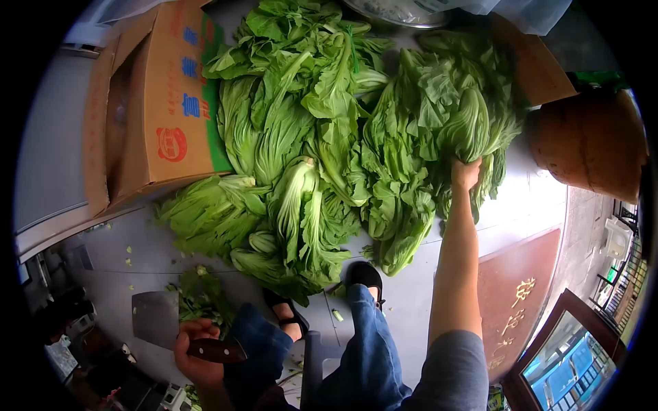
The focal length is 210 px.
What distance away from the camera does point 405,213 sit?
0.452m

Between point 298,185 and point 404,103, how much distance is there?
11.84 inches

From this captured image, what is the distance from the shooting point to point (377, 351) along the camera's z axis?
307mm

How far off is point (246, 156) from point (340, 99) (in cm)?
25.1

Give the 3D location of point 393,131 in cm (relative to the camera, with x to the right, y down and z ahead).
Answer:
(12.6, -17.5, 41.8)

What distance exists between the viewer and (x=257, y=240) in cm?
53.2

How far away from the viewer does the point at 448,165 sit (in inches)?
18.70

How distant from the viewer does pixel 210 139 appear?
1.322 feet

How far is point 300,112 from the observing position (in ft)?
1.418

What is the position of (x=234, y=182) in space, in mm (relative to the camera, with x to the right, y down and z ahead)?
(-231, -68, 441)

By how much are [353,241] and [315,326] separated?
366 mm

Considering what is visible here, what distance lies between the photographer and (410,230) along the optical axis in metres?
0.441

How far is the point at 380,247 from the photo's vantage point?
577mm

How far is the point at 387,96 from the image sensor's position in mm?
420

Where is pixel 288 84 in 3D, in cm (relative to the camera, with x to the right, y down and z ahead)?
(-9.1, -25.4, 35.5)
